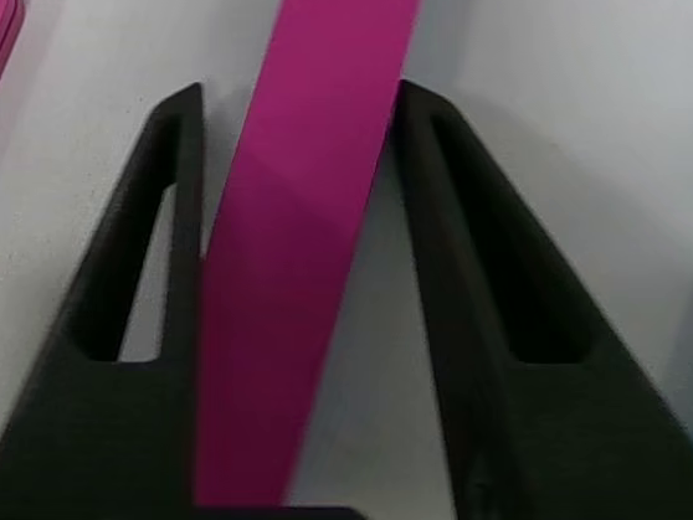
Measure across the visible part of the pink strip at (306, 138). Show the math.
True size ≈ 1.9 cm
Opposite edges: (244, 122), (379, 158)
Size in the image = sqrt((379 - 244)^2 + (158 - 122)^2) = 140 px
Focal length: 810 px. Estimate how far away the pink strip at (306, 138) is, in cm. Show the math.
Depth = focal length * true size / size in the image = 810 * 1.9 / 140 = 11.0 cm
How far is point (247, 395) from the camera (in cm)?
10.6
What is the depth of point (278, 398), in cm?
10.6
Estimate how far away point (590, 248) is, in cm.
11.9
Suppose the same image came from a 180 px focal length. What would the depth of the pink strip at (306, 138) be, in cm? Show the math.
Depth = focal length * true size / size in the image = 180 * 1.9 / 140 = 2.4 cm
